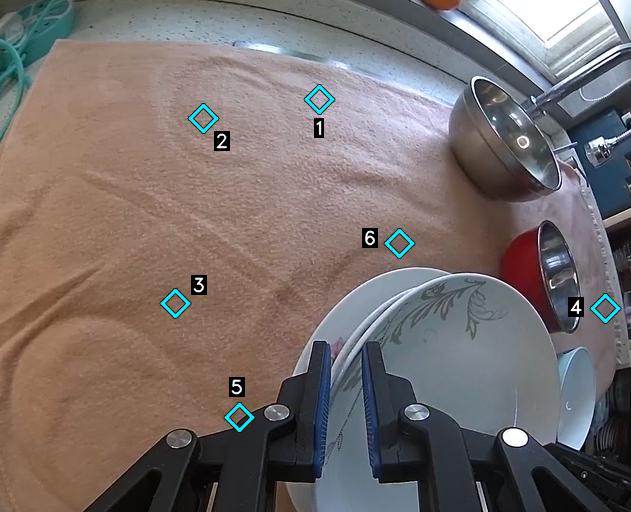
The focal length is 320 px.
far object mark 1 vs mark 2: Mark 1
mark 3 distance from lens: 16 centimeters
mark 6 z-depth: 23 centimeters
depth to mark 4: 40 centimeters
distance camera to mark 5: 15 centimeters
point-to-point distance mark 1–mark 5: 24 centimeters
